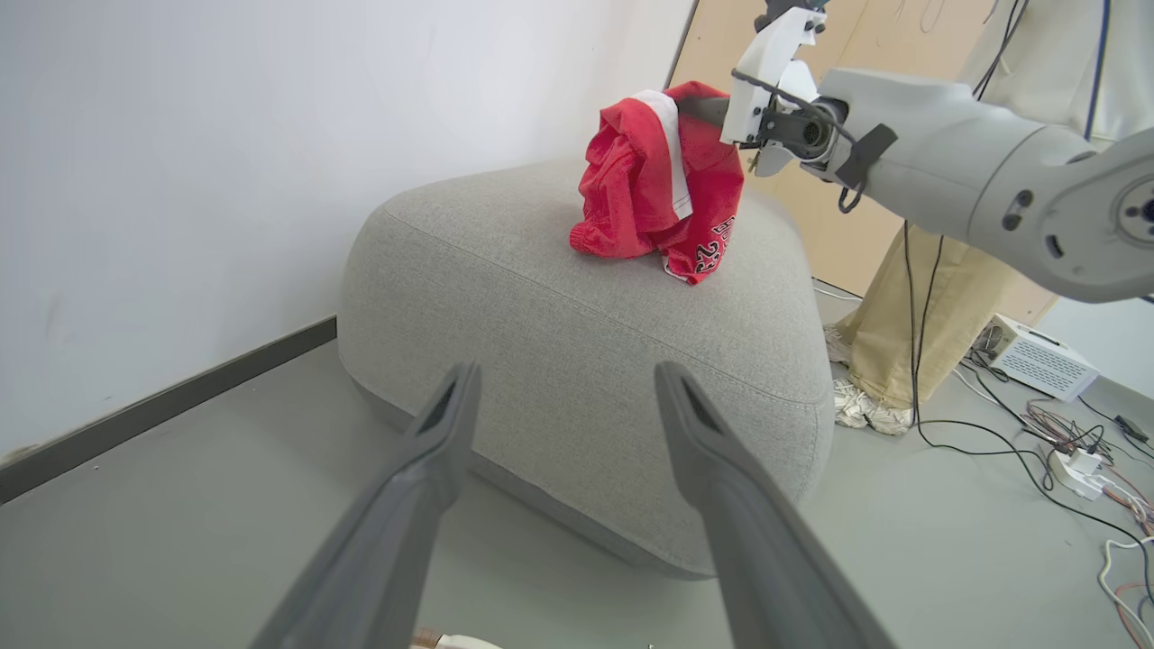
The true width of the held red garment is 15 cm.
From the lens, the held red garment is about 41 cm away.
